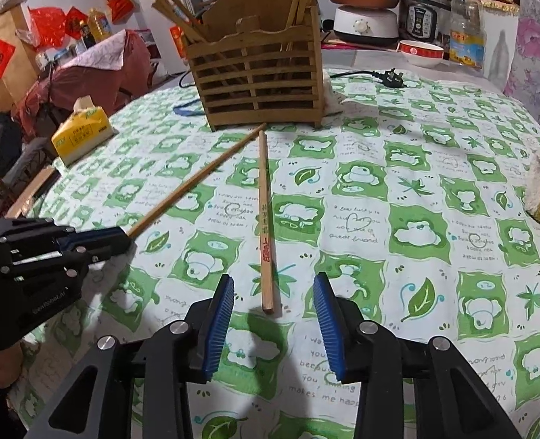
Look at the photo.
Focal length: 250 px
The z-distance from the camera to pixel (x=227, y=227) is 0.18 m.
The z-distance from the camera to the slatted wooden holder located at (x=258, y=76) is 0.24 m.
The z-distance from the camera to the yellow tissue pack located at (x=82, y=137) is 0.34 m.
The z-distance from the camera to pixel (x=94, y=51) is 1.05 m.
